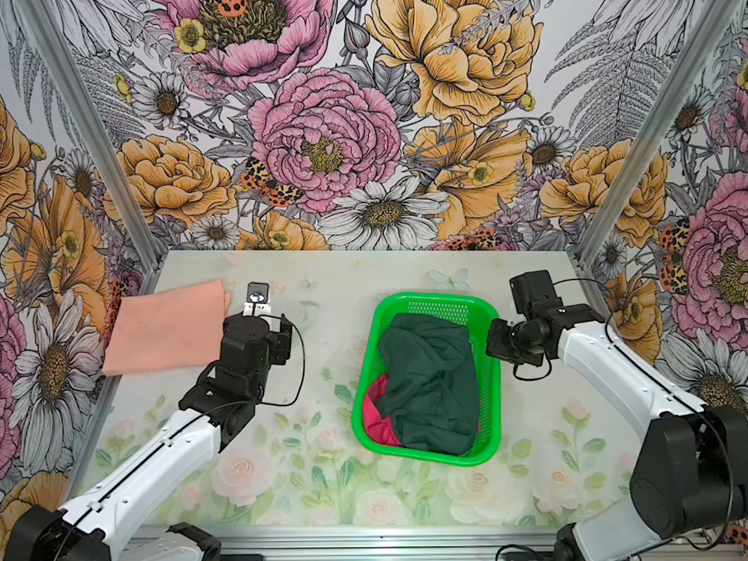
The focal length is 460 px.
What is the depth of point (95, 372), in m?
1.01
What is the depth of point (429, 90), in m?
0.94
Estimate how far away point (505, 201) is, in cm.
114.5
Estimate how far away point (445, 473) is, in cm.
87.2
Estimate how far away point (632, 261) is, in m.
1.09
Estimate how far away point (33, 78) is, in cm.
81.2
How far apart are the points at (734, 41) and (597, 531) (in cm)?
85.6
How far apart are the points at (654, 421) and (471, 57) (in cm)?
73.1
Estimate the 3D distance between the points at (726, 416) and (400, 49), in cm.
78.1
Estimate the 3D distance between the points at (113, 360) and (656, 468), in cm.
99.2
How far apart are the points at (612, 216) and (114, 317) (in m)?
1.25
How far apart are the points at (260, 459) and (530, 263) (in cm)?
86.2
